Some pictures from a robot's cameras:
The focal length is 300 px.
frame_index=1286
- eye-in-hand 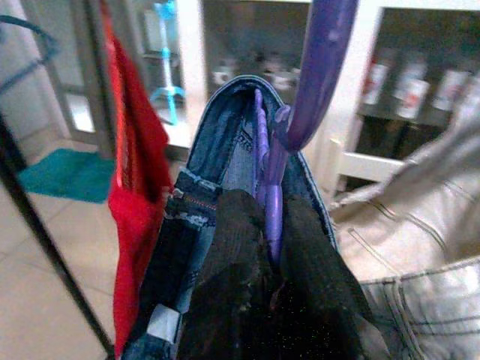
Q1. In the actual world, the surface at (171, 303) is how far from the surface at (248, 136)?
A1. 12.4 cm

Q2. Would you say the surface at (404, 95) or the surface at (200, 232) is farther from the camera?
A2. The surface at (404, 95)

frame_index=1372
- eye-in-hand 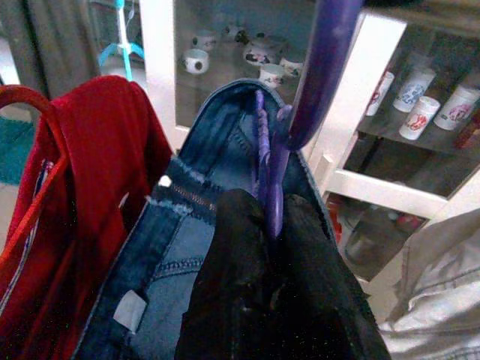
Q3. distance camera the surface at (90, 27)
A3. 96.8 cm

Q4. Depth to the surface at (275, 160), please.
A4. 7.4 cm

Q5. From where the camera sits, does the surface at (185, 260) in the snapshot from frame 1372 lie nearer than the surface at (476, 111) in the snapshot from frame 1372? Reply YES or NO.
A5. YES

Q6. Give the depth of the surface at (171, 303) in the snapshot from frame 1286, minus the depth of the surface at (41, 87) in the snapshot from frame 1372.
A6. -83.5 cm

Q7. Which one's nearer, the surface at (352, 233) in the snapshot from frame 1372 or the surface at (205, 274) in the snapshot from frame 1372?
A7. The surface at (205, 274) in the snapshot from frame 1372

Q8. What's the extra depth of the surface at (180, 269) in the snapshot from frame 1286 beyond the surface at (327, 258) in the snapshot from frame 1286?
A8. 14.3 cm

